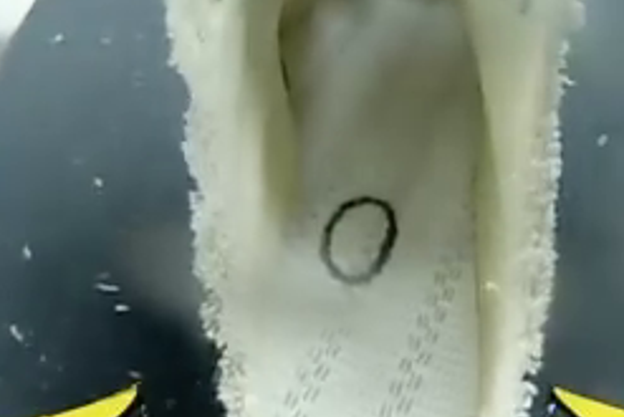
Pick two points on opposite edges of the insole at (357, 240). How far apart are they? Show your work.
True span ≈ 6.0 cm
Edges: (285, 240), (474, 242)
Span in the image = √((474 − 285)² + (242 − 240)²) = 189 px
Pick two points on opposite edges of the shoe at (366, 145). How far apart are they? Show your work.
True span ≈ 8.1 cm
Edges: (191, 169), (556, 121)
Span in the image = √((556 − 191)² + (169 − 121)²) = 368 px
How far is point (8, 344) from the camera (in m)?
0.149
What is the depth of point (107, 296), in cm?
16.1
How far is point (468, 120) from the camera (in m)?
0.198
